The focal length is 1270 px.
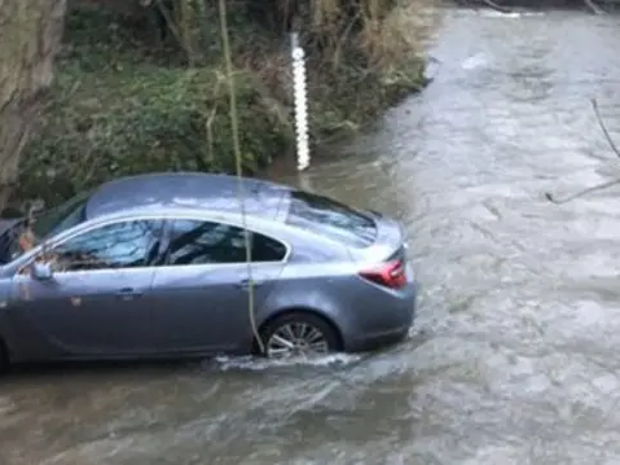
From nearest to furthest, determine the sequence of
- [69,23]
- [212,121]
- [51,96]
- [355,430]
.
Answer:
[51,96] → [355,430] → [212,121] → [69,23]

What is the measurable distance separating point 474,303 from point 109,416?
4.26 m

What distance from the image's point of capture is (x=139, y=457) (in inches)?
375

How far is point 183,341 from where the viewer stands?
10547mm

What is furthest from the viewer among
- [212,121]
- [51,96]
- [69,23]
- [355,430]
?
[69,23]

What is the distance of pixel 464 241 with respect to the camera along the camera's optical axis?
49.6 ft

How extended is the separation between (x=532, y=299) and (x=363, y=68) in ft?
31.3

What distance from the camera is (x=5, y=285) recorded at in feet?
33.2

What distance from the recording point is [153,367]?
1099 cm

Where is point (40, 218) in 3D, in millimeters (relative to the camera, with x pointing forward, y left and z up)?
(11120, 2334, 123)

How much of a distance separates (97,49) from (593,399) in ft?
37.7

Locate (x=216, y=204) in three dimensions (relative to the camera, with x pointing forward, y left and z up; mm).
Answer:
(10530, 768, 235)

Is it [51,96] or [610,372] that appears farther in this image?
[610,372]

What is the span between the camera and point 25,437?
9896mm

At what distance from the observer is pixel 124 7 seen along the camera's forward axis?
67.1 feet

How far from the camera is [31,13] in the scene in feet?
11.6

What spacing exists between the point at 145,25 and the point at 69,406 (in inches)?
430

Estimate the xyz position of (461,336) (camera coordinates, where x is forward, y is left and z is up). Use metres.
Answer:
(11.93, -1.42, -0.97)

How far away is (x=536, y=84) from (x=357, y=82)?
5.55 metres

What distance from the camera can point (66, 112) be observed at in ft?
54.7

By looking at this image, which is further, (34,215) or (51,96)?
(34,215)

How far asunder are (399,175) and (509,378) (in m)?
7.79

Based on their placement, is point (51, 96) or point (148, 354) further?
point (148, 354)
